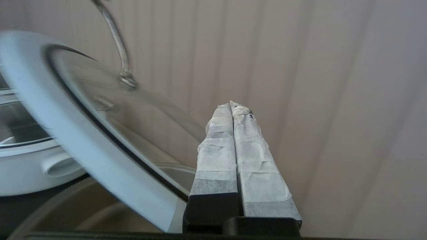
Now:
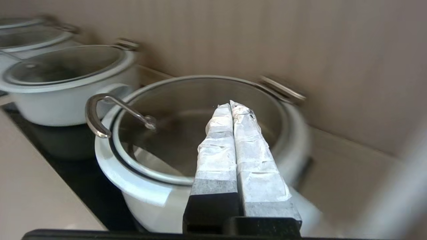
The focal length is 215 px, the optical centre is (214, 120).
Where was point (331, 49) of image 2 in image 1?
[310, 150]
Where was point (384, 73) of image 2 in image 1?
[371, 191]
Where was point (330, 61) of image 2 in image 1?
[309, 163]
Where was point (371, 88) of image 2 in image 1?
[356, 204]
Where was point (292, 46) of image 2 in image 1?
[268, 137]
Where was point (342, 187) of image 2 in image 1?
out of view
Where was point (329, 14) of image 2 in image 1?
[307, 113]
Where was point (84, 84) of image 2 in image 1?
[27, 152]
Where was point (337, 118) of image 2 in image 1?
[317, 229]
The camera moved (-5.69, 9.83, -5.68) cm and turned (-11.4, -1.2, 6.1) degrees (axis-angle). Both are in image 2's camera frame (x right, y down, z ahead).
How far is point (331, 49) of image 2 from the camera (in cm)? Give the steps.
In image 1: (310, 150)
Lens distortion: small
Without the rotation = (310, 150) rotated by (11.4, 1.2, -6.1) degrees = (316, 97)
Parallax in y = 97 - 49 = 48 px
Pixels from centre = 97 - 120 = -23 px
Depth = (focal length · move down - pixels from centre · move ahead) / parallax = (215 · 9.83 - (-23) · (-5.68)) / 48 = (2113.45 - 130.64) / 48 = 1982.81 / 48 = 41.3 cm
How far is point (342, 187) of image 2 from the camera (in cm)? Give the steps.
In image 1: out of view, so can't triangulate
Depth by eye ≈ 36.1 cm
